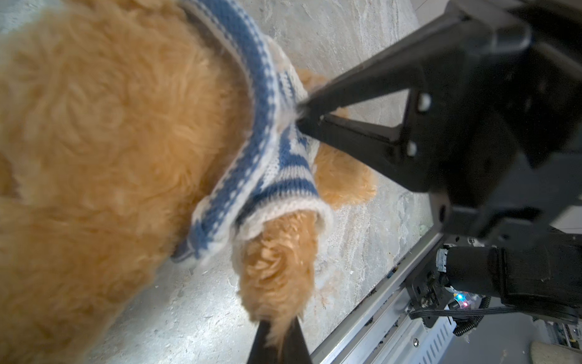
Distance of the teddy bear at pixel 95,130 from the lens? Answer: It's roughly 6.3 centimetres from the lens.
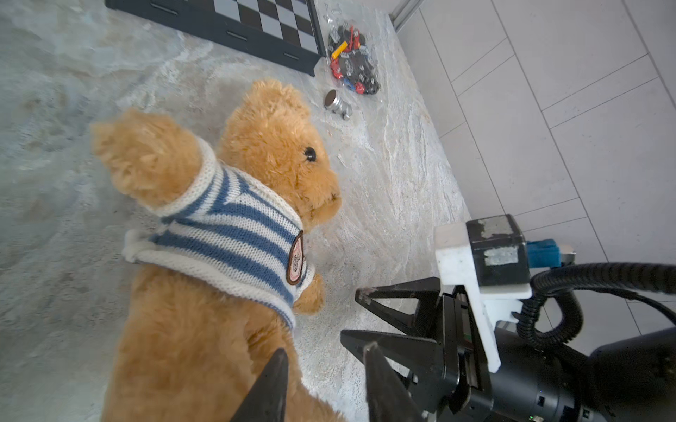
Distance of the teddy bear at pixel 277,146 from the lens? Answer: It's roughly 17.9 centimetres from the lens.
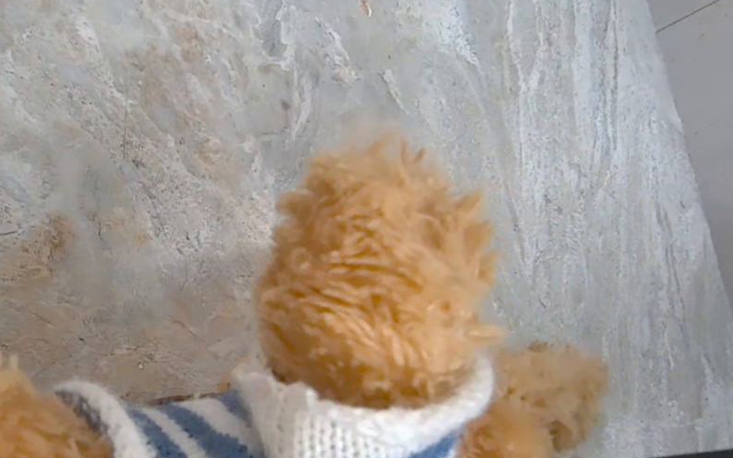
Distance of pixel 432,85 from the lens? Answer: It's roughly 40.2 centimetres from the lens.
